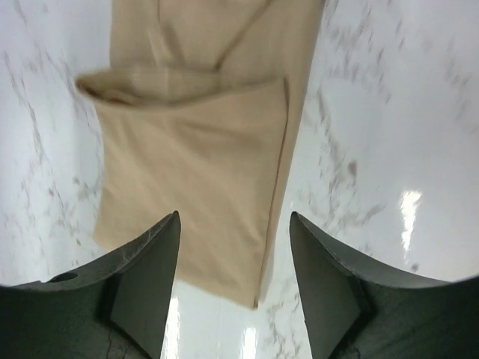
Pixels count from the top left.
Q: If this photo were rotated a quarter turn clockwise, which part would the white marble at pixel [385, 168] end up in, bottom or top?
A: Bottom
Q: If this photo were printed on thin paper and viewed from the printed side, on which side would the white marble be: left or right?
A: Right
